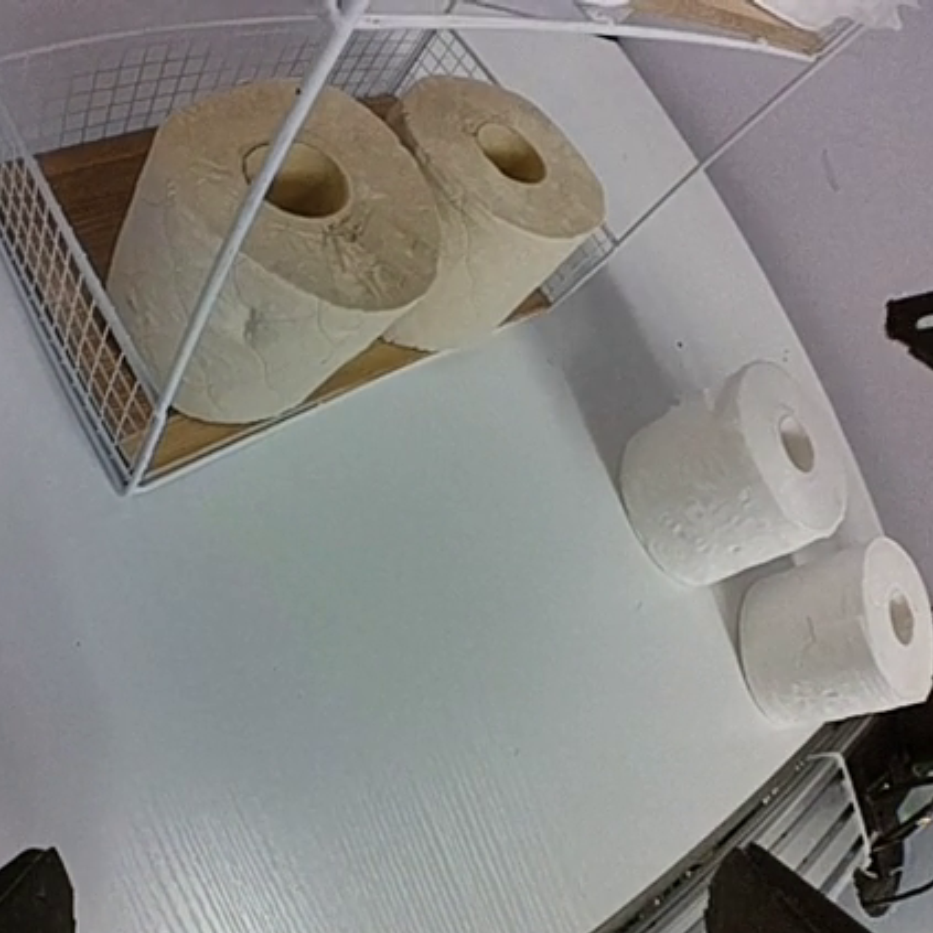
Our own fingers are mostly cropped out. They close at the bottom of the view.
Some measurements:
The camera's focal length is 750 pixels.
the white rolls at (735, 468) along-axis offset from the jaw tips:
11.5 inches
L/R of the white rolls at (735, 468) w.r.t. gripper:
right
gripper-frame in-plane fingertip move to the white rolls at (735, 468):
7.2 inches right; 2.0 inches down
